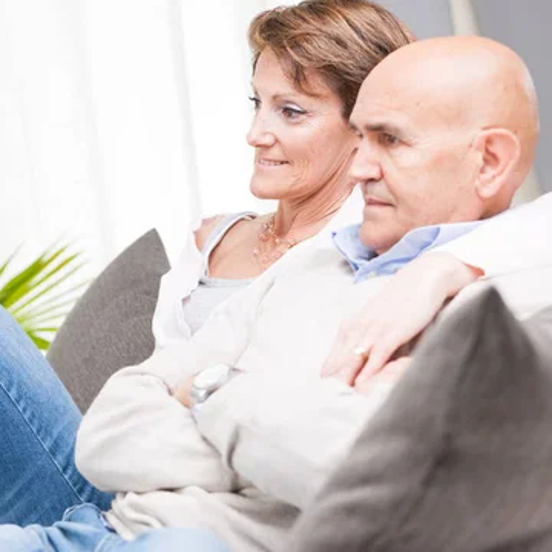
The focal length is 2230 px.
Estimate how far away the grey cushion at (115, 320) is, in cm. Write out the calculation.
Edge pixels: (56, 374), (169, 261)
Actual size ≈ 19.8 cm
Apparent size = √((169 - 56)² + (374 - 261)²) = 160 px
Depth = focal length · actual size / apparent size = 2230 · 19.8 / 160 = 276.0 cm
